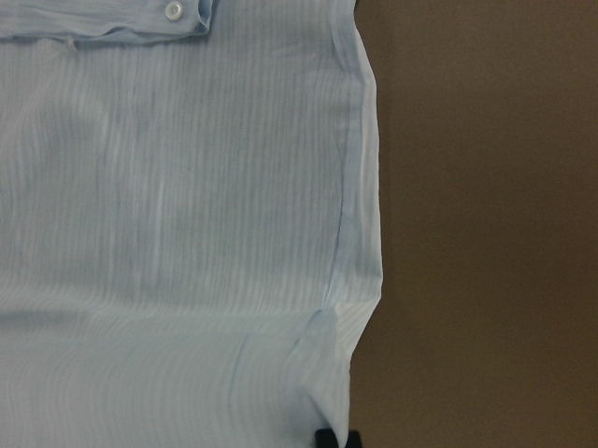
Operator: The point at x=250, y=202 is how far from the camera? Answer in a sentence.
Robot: The z-distance from the camera to the point at x=250, y=202 is 27.7 centimetres.
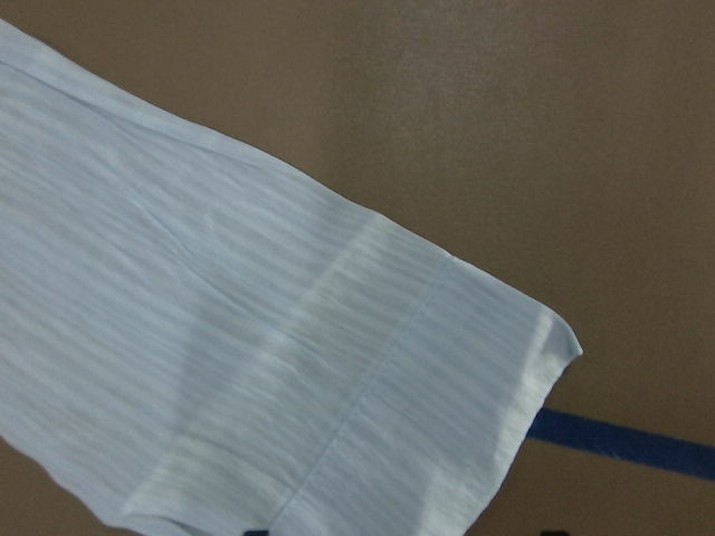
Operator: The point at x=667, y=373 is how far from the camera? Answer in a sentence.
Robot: The z-distance from the camera to the point at x=667, y=373 is 15.6 centimetres.
